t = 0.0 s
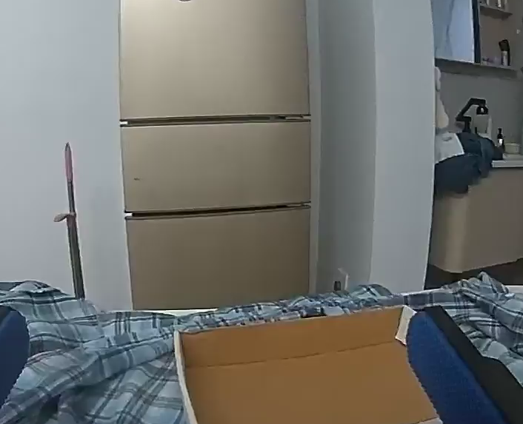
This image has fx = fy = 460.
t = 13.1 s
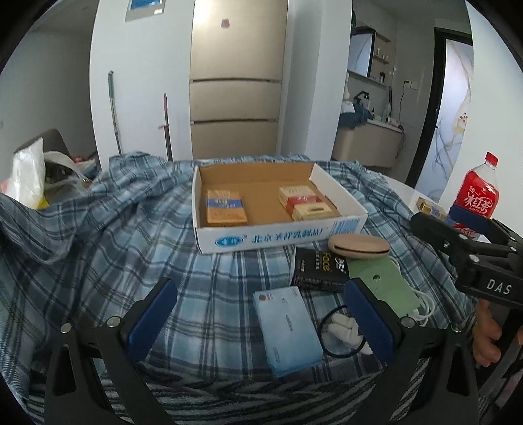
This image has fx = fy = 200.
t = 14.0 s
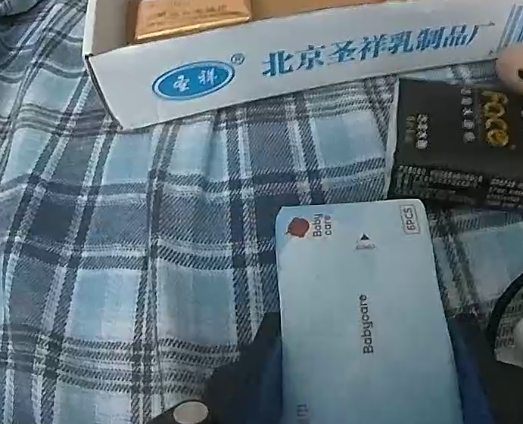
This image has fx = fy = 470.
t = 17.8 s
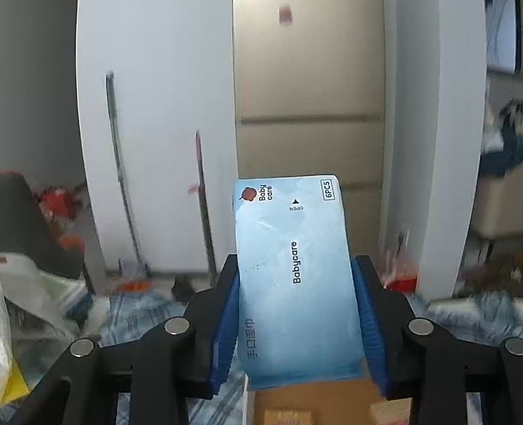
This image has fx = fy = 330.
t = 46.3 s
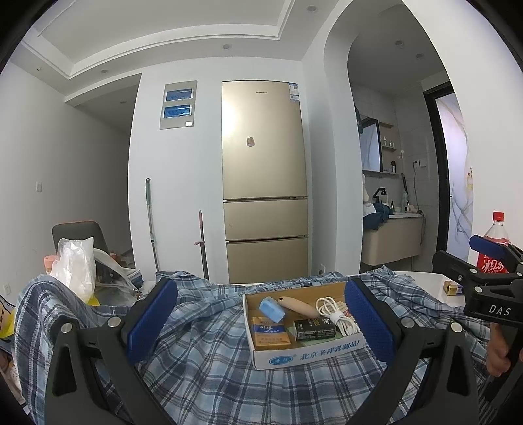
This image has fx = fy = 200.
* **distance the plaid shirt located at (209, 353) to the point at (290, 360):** 123 millimeters
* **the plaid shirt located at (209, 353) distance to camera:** 250 millimeters
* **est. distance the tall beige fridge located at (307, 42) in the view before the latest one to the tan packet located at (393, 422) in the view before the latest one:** 1036 millimeters
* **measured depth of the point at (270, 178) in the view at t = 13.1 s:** 393 millimeters
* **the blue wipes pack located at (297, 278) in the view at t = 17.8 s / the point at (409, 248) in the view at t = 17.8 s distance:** 1574 millimeters
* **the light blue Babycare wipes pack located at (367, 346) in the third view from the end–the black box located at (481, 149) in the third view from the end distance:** 78 millimeters
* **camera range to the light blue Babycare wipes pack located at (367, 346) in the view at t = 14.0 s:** 104 millimeters
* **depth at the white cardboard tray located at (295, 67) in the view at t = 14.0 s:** 175 millimeters
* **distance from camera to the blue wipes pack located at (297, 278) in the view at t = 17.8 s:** 107 millimeters
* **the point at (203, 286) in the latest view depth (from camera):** 497 millimeters
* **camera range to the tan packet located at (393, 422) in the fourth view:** 287 millimeters
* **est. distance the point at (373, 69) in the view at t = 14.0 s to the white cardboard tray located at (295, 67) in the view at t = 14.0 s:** 35 millimeters
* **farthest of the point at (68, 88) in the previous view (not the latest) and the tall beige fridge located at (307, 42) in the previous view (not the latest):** the point at (68, 88) in the previous view (not the latest)
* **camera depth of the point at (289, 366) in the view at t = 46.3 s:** 224 millimeters
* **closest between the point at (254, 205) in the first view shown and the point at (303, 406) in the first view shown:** the point at (303, 406) in the first view shown
